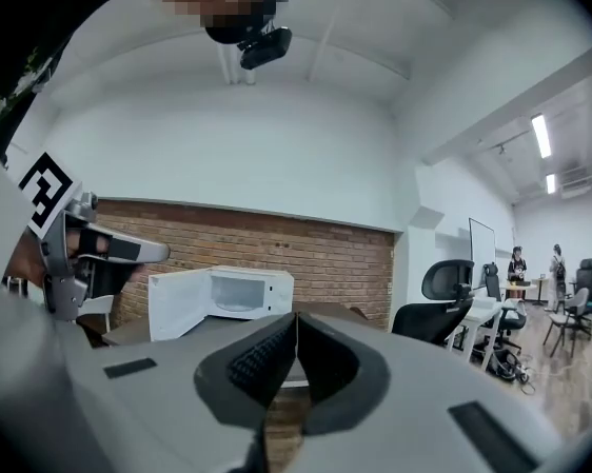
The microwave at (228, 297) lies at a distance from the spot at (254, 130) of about 126.2 cm.
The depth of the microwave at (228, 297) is 82.5 cm.
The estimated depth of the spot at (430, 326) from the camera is 58.1 cm.
